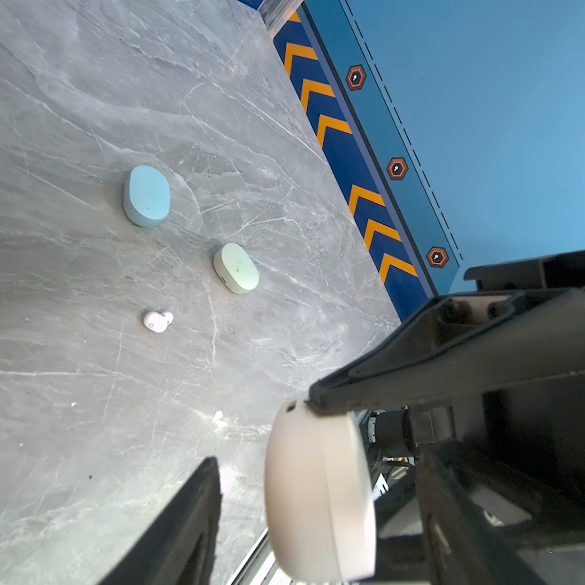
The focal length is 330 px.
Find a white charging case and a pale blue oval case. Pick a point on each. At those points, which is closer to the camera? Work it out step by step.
White charging case: pixel (236, 269), depth: about 38.7 cm
Pale blue oval case: pixel (148, 185), depth: about 33.7 cm
Comparison: 33.7 < 38.7
Closer: pale blue oval case
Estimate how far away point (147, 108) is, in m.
0.396
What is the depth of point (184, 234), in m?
0.380
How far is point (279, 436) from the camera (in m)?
0.092
